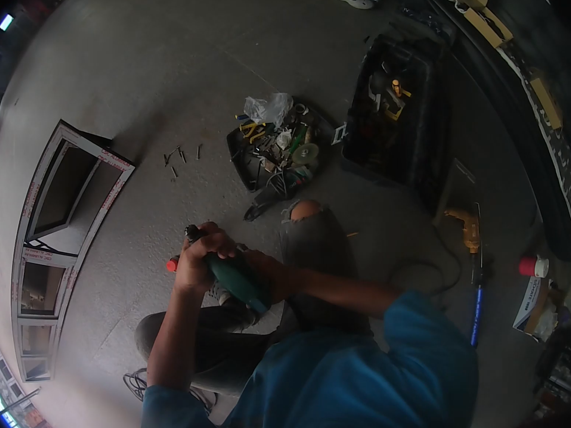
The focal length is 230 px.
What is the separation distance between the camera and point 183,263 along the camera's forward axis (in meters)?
0.288

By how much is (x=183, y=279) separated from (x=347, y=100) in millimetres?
844

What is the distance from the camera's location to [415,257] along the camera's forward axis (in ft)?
2.604

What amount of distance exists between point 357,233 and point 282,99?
0.537 metres

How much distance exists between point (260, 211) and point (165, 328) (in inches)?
19.57

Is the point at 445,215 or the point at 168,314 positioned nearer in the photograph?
the point at 168,314

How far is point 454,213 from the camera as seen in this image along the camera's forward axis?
2.526ft

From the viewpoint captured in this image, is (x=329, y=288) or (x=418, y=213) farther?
(x=418, y=213)

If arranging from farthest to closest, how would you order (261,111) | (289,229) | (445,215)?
(445,215)
(261,111)
(289,229)

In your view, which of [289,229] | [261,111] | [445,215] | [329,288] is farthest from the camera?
[445,215]

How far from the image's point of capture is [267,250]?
79.4 centimetres

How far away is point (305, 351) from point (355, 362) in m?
0.115

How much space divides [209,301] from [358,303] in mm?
598

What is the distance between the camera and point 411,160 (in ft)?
2.134

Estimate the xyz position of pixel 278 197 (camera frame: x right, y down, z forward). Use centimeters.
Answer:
(-2.4, -5.1, 72.5)

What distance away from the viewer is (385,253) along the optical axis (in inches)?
30.98

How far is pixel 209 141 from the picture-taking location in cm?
80.3

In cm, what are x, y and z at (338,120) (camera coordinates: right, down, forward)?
(19.8, -35.5, 78.9)

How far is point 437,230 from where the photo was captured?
2.565 feet

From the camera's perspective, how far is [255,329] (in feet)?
2.549

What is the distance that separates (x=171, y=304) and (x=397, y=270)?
0.799 m

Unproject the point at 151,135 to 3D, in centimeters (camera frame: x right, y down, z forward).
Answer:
(-57.9, -34.1, 81.1)

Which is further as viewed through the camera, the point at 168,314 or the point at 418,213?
the point at 418,213
